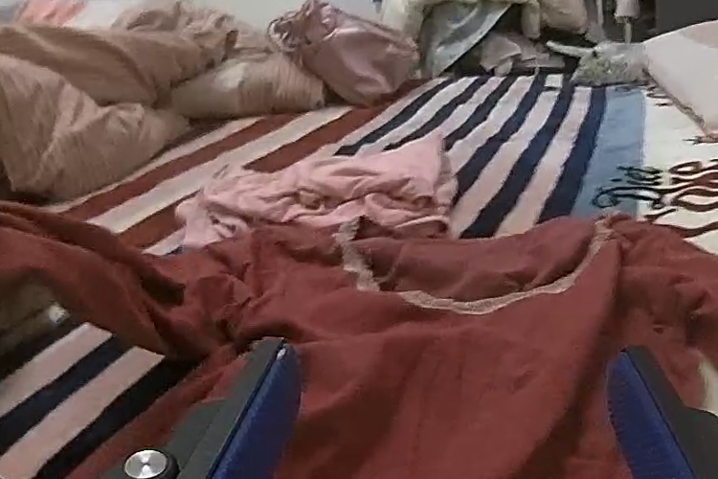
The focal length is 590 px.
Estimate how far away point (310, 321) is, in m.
0.35
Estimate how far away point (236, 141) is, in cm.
97.1
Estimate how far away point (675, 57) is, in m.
1.07
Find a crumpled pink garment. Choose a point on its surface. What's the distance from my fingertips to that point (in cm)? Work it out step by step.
Where the fingertips would meet: pixel (452, 361), depth ≈ 12.9 cm
Crumpled pink garment: pixel (329, 191), depth ≈ 58.3 cm
Forward = object depth − fingertip depth = 58.3 − 12.9 = 45.4 cm
Right of the fingertips ≈ -11.9 cm
Down from the fingertips ≈ -4.5 cm
Distance = √(forward² + right² + down²) = √(45.4² + (-11.9)² + (-4.5)²) = 47.1 cm
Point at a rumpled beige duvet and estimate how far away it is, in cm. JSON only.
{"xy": [80, 85], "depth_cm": 78.1}
